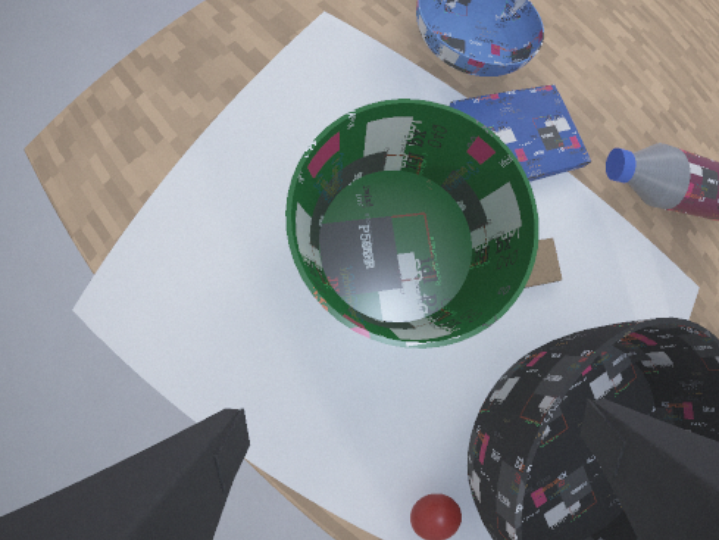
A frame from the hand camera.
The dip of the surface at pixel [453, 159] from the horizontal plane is 79°.
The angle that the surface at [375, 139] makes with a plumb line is 10°.
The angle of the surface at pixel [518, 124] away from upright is 90°.
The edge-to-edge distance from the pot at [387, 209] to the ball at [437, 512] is 12.2 cm.
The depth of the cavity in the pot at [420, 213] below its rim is 7.8 cm.
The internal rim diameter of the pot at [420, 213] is 14.4 cm.
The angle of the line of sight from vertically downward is 10°.
